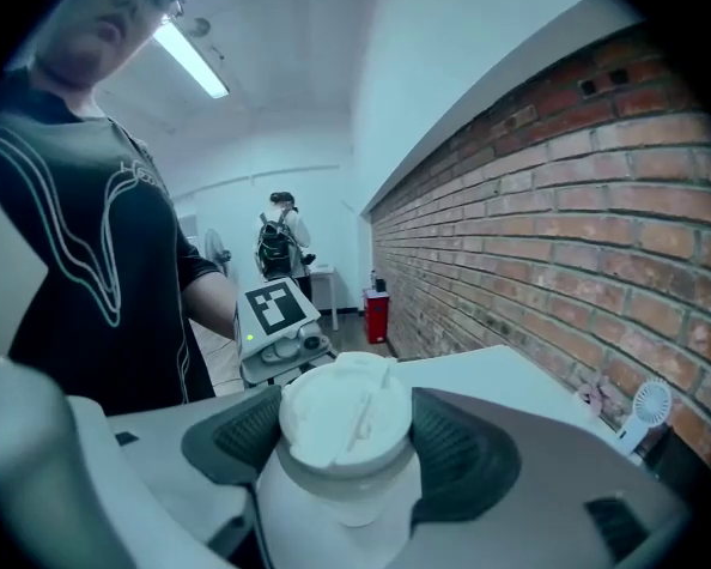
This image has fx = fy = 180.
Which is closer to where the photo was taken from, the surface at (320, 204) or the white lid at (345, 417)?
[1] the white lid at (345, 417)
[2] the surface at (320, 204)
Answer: [1]
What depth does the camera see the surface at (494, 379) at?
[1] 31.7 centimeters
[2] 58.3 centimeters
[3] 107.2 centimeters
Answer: [1]
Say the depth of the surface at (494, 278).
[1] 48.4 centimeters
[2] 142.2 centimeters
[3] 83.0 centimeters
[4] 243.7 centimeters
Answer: [1]
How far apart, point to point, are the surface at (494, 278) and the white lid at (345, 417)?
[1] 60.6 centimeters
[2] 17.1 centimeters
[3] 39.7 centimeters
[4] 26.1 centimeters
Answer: [1]
